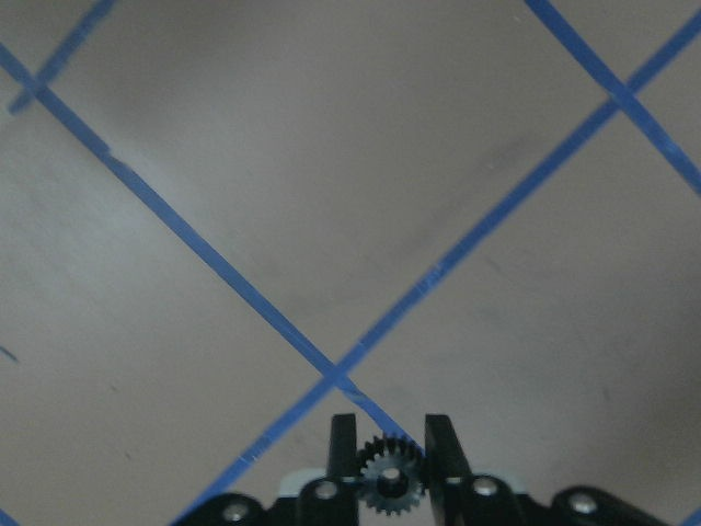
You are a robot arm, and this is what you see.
The z-distance from the camera to the surface at (x=41, y=388) is 0.333 metres.
The depth of the surface at (x=561, y=53) is 0.289 metres.
Looking through the camera, the surface at (x=4, y=454) is about 0.342 metres away.
The range from the camera to the surface at (x=142, y=90) is 0.299 metres.
The surface at (x=650, y=160) has a depth from the camera of 0.298 metres.
Measured point to point, the surface at (x=4, y=454) and the surface at (x=668, y=207) are 0.455 metres apart.
